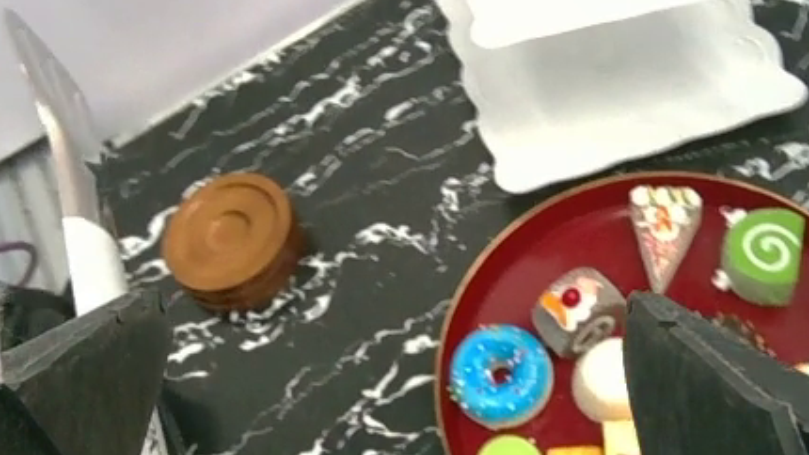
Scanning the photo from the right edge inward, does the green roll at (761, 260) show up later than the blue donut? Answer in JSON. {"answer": "no"}
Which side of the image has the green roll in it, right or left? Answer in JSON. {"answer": "right"}
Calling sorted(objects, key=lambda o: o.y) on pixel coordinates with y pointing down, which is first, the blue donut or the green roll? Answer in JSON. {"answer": "the green roll"}
